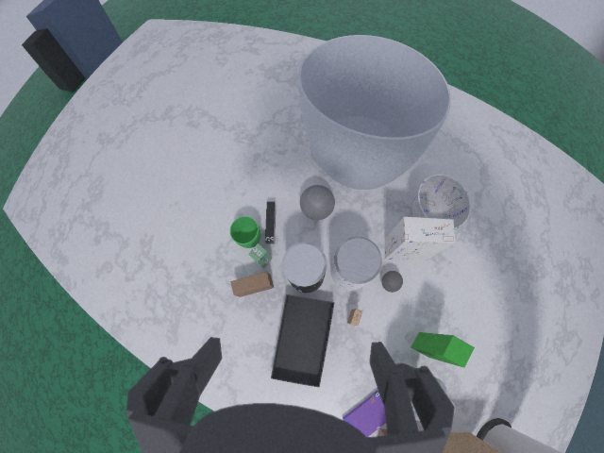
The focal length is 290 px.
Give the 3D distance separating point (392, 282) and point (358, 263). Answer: About 4 inches.
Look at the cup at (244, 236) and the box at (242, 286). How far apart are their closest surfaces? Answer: About 2 inches.
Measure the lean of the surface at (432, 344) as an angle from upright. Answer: About 0 degrees.
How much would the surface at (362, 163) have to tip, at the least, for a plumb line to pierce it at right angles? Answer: About 87 degrees.
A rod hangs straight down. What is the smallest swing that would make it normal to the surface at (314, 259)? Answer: About 0 degrees.
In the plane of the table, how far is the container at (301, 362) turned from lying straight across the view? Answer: About 80 degrees.
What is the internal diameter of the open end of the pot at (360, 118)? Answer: About 10 inches.
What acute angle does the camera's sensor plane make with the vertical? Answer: About 72 degrees.
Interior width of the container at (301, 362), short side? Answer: About 3 inches.
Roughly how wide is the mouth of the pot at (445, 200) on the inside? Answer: About 4 inches.
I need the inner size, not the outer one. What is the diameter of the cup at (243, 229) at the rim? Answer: About 2 inches.
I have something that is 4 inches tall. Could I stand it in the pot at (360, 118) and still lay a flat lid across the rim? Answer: Yep.
